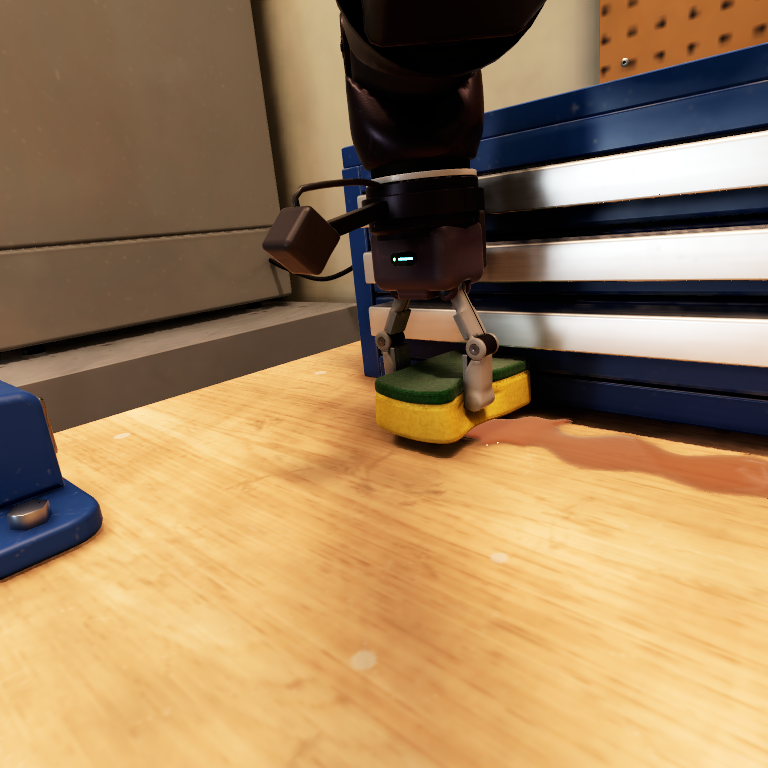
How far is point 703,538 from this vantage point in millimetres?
222

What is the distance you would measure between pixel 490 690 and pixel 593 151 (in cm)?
29.7

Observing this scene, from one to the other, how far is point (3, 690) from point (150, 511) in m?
0.12

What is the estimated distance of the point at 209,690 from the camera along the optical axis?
171mm

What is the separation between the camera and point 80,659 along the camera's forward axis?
0.19 metres

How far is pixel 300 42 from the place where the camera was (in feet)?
2.68

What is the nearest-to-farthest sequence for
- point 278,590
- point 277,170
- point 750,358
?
point 278,590, point 750,358, point 277,170

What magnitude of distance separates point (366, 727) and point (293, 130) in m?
0.89

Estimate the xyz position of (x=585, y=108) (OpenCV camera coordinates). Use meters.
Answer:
(0.119, -0.162, 0.323)

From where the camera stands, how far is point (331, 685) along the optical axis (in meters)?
0.17

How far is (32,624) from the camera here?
21.1cm

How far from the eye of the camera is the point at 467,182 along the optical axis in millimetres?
291

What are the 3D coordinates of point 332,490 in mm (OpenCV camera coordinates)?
(-28, 57, 295)

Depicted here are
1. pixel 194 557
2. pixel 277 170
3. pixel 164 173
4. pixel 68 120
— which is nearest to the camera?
pixel 194 557

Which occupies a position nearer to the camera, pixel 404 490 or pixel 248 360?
pixel 404 490

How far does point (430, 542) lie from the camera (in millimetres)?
238

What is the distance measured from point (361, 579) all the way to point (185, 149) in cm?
75.0

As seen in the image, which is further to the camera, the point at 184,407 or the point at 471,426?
the point at 184,407

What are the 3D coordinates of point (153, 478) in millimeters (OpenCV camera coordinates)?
(-141, 58, 334)

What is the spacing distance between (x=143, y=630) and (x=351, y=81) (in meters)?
0.27

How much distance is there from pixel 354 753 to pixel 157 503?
197 millimetres

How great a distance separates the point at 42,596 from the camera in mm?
228

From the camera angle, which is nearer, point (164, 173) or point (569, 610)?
point (569, 610)
